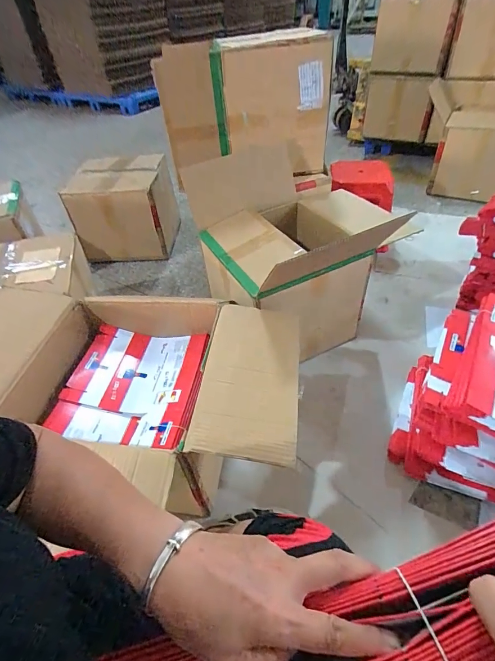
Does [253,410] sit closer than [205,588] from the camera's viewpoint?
No

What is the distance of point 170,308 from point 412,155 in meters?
2.189

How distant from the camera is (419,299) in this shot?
53.27 inches

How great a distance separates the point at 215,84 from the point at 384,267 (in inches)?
38.62

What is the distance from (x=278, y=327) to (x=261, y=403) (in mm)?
212

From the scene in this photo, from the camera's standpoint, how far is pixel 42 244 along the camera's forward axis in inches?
46.11

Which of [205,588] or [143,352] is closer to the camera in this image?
[205,588]

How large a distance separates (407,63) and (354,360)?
7.118 ft

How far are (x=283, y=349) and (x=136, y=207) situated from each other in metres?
1.110

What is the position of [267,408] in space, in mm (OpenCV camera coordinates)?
(38, 147, 656)

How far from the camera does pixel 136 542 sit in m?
0.240

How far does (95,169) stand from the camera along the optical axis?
66.65 inches

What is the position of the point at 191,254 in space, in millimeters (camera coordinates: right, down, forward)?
(-265, -361, 1644)

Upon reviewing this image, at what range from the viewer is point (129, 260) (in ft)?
5.580

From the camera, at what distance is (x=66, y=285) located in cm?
97.1

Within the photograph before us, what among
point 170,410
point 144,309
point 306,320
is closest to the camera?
point 170,410

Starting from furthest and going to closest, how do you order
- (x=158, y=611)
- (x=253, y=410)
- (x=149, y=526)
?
(x=253, y=410) > (x=149, y=526) > (x=158, y=611)

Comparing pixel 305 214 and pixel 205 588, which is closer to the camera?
pixel 205 588

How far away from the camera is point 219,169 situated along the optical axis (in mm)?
1155

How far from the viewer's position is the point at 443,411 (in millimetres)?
694

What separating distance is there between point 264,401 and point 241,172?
844 mm

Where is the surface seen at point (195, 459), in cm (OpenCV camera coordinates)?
(-8.7, 21.5, 58.0)

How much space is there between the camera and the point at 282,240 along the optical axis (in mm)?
989
